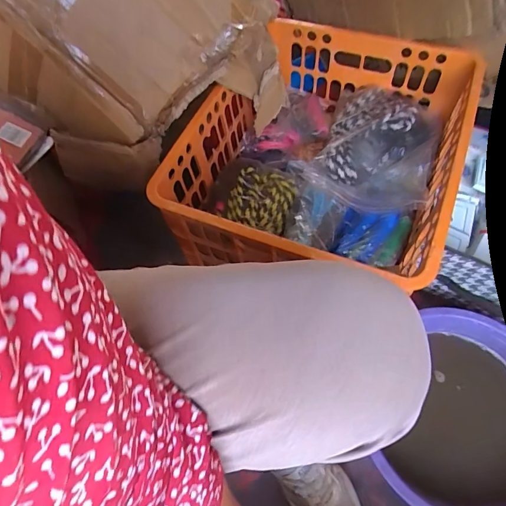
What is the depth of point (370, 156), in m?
0.624
